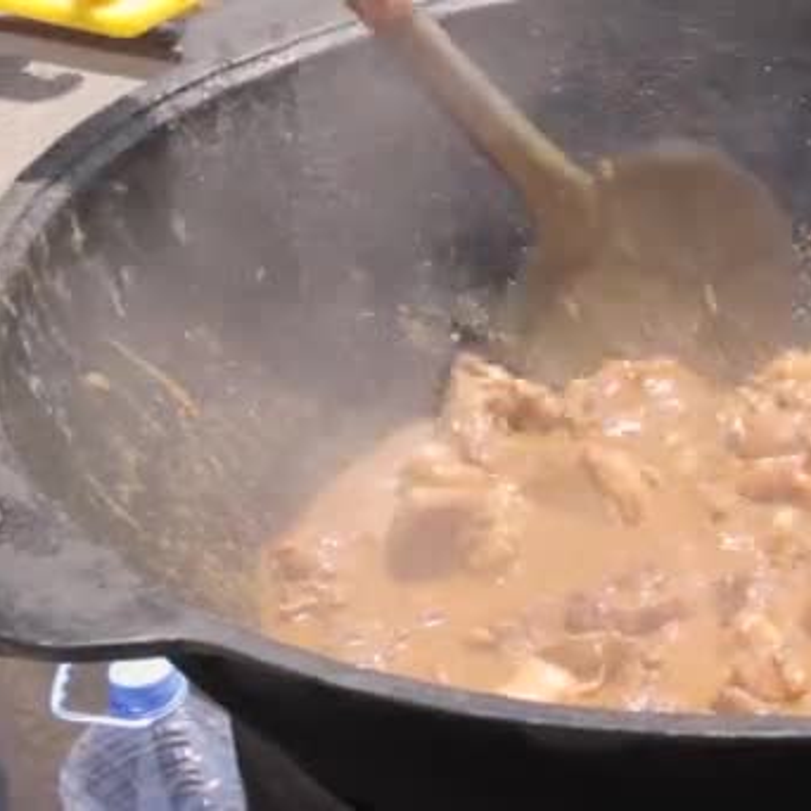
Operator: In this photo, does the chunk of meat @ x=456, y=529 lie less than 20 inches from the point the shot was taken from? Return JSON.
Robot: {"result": false}
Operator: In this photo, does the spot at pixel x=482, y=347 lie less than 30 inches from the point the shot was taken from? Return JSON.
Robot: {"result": false}
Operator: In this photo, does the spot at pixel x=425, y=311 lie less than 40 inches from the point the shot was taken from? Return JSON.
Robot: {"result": false}
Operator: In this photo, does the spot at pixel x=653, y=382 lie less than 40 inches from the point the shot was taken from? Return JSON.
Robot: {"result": false}
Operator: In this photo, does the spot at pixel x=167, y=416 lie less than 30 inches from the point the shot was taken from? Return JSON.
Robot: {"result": false}
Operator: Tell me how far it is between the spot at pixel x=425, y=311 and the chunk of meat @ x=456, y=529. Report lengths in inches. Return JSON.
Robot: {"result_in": 6.4}
